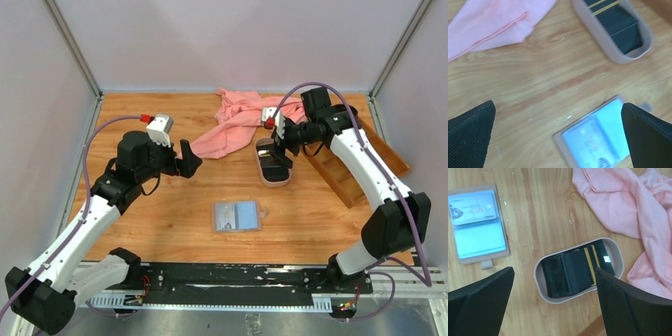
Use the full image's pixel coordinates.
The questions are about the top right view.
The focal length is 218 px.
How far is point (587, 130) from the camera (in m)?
0.383
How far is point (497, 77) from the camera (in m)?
0.371
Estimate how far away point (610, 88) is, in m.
0.434
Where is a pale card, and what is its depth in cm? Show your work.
Position in the image: (591, 140)
Edge pixels: (574, 159), (607, 141)
Size in the image = √((607 - 574)² + (159 - 141)²) = 38 px
Real size ≈ 6.8 cm
Distance = focal length · real size / size in the image = 218 · 6.8 / 38 = 39.0 cm
